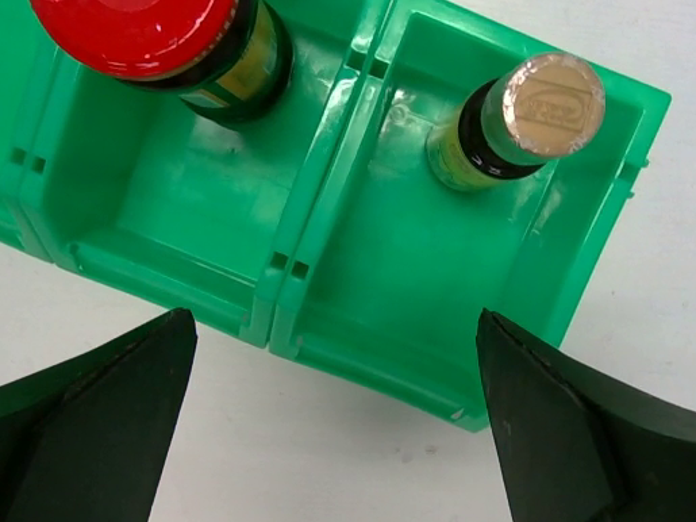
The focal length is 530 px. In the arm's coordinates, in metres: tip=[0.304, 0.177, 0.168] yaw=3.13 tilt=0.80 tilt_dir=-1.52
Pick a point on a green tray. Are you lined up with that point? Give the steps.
Green tray: at (331, 203)
Spot straight below the gripper: (362, 270)
Offset right in the picture ≈ -0.009 m
Offset up in the picture ≈ 0.036 m
Picture right, in the arm's axes = (cos(yaw), sin(yaw)) = (cos(3.13), sin(3.13)) = (-1.000, 0.012)
Picture up, in the arm's axes = (-sin(yaw), cos(yaw)) = (-0.012, -1.000)
Move = offset right × picture right + offset up × picture up = -0.009 × (-1.000, 0.012) + 0.036 × (-0.012, -1.000) = (0.009, -0.036) m
New position = tip + move = (0.304, 0.177) + (0.009, -0.036) = (0.313, 0.141) m
Distance to move = √(0.009² + (-0.036)²) = 0.037 m
Lined up (within 0.02 m)? 0.037 ≥ 0.02, so no
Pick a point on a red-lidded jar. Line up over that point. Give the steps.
Red-lidded jar: at (134, 2)
Spot straight below the gripper: (362, 270)
Offset right in the picture ≈ -0.063 m
Offset up in the picture ≈ 0.094 m
Picture right, in the arm's axes = (cos(yaw), sin(yaw)) = (cos(3.13), sin(3.13)) = (-1.000, 0.012)
Picture up, in the arm's axes = (-sin(yaw), cos(yaw)) = (-0.012, -1.000)
Move = offset right × picture right + offset up × picture up = -0.063 × (-1.000, 0.012) + 0.094 × (-0.012, -1.000) = (0.062, -0.095) m
New position = tip + move = (0.304, 0.177) + (0.062, -0.095) = (0.366, 0.082) m
Distance to move = √(0.062² + (-0.095)²) = 0.113 m
Lined up before the move (within 0.02 m)? 0.113 ≥ 0.02, so no
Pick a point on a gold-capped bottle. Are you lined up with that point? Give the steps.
Gold-capped bottle: at (546, 107)
Spot straight below the gripper: (362, 270)
Offset right in the picture ≈ 0.056 m
Offset up in the picture ≈ 0.060 m
Picture right, in the arm's axes = (cos(yaw), sin(yaw)) = (cos(3.13), sin(3.13)) = (-1.000, 0.012)
Picture up, in the arm's axes = (-sin(yaw), cos(yaw)) = (-0.012, -1.000)
Move = offset right × picture right + offset up × picture up = 0.056 × (-1.000, 0.012) + 0.060 × (-0.012, -1.000) = (-0.057, -0.059) m
New position = tip + move = (0.304, 0.177) + (-0.057, -0.059) = (0.247, 0.118) m
Distance to move = √((-0.057)² + (-0.059)²) = 0.082 m
Lined up (within 0.02 m)? 0.082 ≥ 0.02, so no
